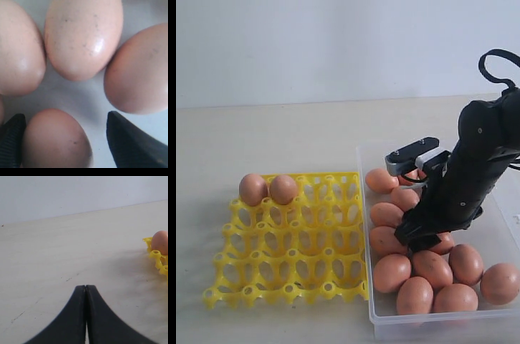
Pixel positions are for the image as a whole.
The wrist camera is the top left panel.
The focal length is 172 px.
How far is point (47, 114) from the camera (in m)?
0.097
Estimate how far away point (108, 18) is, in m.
0.081
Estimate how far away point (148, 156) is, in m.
0.067
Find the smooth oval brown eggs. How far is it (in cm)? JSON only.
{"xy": [56, 140], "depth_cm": 8.6}
